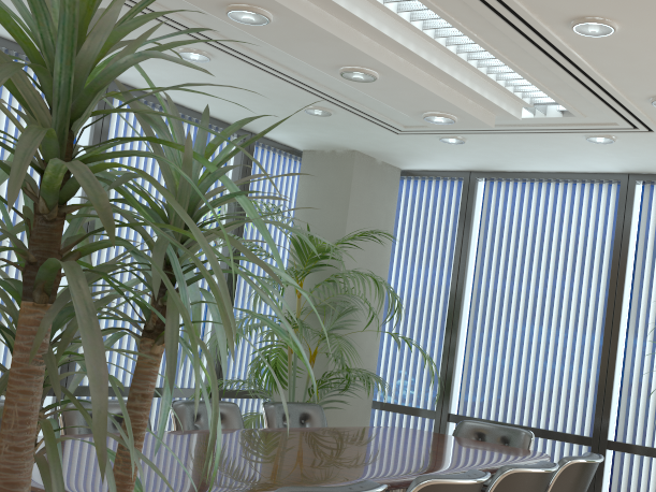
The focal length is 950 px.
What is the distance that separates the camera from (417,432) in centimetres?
681

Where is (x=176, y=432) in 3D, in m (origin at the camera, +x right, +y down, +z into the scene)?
(-0.83, 1.03, 5.26)

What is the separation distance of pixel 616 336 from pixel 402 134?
8.10 feet

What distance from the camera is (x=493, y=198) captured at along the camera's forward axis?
346 inches

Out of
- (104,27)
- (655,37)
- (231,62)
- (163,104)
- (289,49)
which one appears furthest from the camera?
(231,62)

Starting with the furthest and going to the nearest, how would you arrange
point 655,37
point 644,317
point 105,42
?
point 644,317 → point 655,37 → point 105,42

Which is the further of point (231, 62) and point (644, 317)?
point (644, 317)

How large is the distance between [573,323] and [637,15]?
13.7 feet

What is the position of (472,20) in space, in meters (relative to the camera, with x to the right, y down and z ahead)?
(0.73, -1.13, 4.77)

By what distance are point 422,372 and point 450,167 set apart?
1965 millimetres

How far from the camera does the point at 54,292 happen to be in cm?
137

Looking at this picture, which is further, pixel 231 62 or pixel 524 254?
pixel 524 254

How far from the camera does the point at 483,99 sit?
5.84 m

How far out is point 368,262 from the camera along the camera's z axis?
8.84m

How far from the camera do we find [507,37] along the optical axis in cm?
493

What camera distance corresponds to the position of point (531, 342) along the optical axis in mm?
8375

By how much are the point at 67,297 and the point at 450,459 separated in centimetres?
438

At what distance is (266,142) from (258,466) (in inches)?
183

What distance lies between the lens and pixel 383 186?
29.4 feet

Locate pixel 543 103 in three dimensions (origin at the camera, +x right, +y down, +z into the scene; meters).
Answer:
(1.42, -0.94, 6.20)

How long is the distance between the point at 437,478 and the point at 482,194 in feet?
17.3

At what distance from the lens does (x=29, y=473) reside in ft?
4.46

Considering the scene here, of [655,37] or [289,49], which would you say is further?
[289,49]
